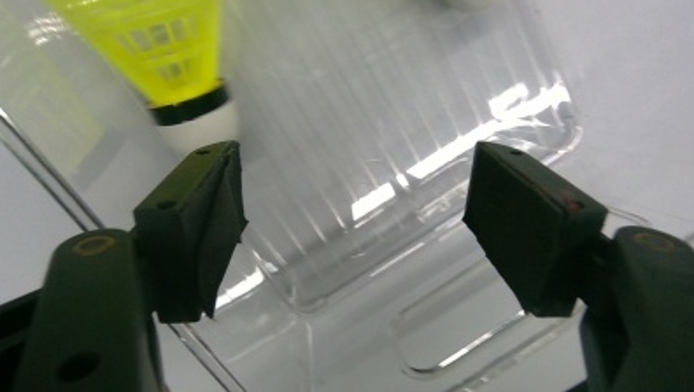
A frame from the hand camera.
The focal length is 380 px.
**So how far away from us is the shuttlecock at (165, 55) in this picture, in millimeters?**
107 mm.

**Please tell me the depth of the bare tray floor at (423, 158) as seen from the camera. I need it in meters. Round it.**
0.16 m.

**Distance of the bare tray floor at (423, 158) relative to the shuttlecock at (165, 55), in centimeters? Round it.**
11 cm.

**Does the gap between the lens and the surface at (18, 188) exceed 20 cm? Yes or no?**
No.

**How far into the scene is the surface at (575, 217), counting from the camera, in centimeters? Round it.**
8 cm.

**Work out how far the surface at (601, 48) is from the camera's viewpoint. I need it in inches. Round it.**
7 in.

